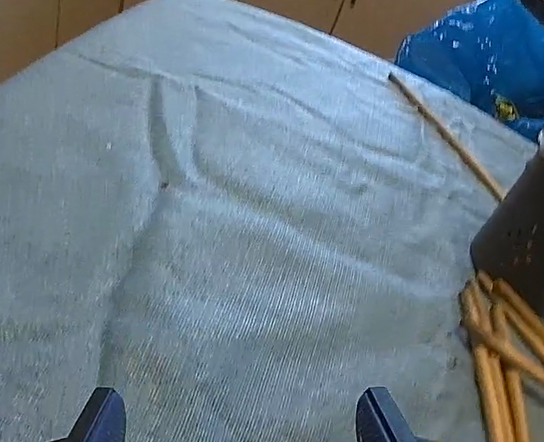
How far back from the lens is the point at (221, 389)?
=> Somewhere near 0.174 meters.
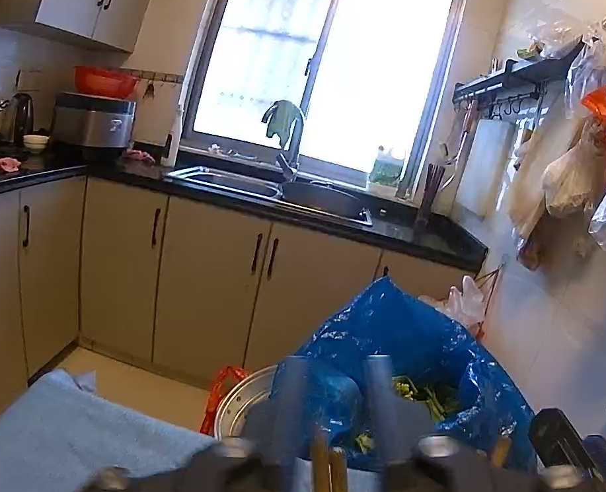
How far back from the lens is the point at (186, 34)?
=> Somewhere near 1.692 meters.
